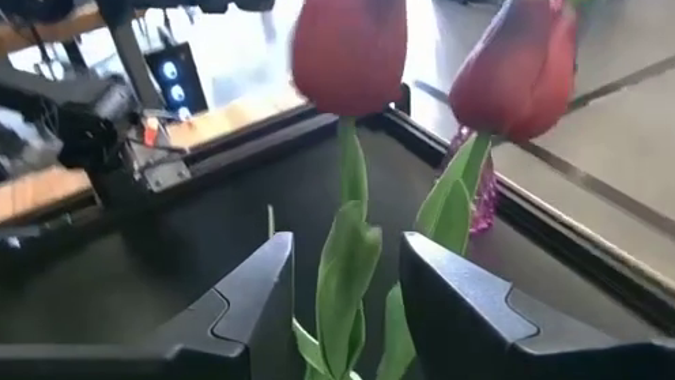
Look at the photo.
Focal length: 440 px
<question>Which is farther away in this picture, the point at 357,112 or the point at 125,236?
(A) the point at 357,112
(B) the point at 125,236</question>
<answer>(B) the point at 125,236</answer>
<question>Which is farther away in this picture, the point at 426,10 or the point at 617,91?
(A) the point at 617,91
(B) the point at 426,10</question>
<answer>(B) the point at 426,10</answer>
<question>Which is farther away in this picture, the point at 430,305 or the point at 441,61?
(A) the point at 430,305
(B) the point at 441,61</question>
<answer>(B) the point at 441,61</answer>
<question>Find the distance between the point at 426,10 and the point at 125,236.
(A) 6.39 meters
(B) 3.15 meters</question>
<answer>(B) 3.15 meters</answer>
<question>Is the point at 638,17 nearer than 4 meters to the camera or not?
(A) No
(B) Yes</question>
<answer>(B) Yes</answer>
